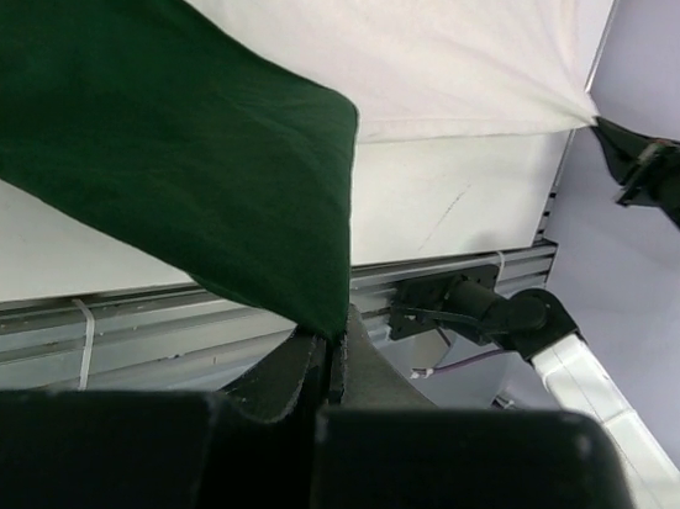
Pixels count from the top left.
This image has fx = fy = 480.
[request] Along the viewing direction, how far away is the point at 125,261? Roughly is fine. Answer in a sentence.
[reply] The point at 125,261 lies at roughly 0.31 meters from the camera.
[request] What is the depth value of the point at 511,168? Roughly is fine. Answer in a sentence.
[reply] The distance between the camera and the point at 511,168 comes out to 0.58 meters.
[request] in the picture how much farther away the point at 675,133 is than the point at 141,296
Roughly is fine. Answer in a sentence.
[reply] The camera's distance to the point at 675,133 is greater than its distance to the point at 141,296 by 0.31 meters.
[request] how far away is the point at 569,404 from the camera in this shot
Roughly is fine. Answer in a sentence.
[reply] By my estimate, the point at 569,404 is 0.44 meters from the camera.
